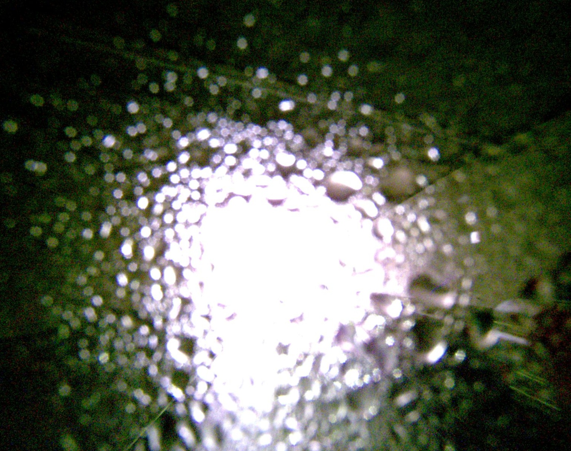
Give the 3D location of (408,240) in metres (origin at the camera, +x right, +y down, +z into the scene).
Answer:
(7.75, 0.96, 22.99)

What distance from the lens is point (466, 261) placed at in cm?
1540

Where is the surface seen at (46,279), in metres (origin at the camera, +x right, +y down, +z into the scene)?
(-6.40, 1.44, 9.78)

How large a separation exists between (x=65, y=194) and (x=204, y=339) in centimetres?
603

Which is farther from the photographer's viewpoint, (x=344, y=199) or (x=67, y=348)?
(x=344, y=199)

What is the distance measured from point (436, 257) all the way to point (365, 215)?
1413 centimetres

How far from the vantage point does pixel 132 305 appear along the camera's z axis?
48.6 feet

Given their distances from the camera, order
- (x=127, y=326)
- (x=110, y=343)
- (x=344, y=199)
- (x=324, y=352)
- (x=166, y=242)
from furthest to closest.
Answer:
(x=344, y=199)
(x=166, y=242)
(x=127, y=326)
(x=110, y=343)
(x=324, y=352)

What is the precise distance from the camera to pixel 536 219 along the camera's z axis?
11.1 m

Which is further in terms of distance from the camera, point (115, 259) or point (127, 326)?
point (115, 259)

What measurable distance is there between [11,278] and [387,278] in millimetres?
23971

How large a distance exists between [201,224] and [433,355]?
74.0 ft

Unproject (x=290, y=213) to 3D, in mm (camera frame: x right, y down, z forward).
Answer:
(401, -862, 28850)

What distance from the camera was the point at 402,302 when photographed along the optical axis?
20.0 metres

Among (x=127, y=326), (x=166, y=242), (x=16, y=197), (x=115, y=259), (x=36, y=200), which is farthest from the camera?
(x=166, y=242)

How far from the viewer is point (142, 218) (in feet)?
54.4

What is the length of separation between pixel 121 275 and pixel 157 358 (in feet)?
26.6

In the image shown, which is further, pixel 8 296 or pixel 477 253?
pixel 477 253

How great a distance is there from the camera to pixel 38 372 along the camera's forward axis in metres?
5.90

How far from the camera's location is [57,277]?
10.2 m

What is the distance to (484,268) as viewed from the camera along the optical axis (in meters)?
13.9

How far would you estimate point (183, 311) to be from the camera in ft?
52.8

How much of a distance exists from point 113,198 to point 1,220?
551cm
